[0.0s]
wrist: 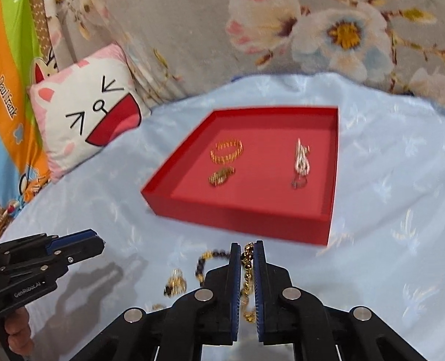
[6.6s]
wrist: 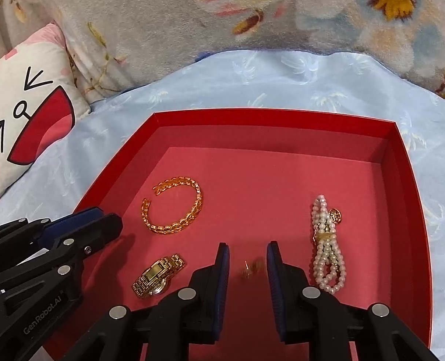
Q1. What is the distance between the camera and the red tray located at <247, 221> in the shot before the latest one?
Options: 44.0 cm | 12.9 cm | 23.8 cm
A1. 23.8 cm

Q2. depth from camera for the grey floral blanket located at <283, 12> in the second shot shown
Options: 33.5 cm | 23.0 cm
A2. 23.0 cm

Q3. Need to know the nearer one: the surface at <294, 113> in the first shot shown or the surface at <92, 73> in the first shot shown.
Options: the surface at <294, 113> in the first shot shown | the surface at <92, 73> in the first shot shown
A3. the surface at <294, 113> in the first shot shown

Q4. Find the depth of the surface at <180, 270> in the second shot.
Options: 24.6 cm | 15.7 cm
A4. 15.7 cm

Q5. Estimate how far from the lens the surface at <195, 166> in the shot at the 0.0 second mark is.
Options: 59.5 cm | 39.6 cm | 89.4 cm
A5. 39.6 cm

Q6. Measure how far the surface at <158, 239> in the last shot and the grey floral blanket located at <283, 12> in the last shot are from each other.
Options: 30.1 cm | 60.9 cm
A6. 30.1 cm

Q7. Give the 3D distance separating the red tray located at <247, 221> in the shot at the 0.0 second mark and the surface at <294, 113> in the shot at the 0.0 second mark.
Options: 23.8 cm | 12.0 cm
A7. 23.8 cm

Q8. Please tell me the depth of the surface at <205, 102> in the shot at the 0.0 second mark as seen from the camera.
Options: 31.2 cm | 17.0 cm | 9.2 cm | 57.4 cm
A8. 57.4 cm

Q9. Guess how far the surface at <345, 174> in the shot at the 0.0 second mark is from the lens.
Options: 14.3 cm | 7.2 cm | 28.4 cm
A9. 28.4 cm

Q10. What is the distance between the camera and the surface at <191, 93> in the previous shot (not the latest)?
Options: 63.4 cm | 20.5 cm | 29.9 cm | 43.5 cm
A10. 63.4 cm

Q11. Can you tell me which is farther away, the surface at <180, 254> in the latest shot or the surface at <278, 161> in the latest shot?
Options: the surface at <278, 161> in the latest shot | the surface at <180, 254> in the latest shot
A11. the surface at <278, 161> in the latest shot

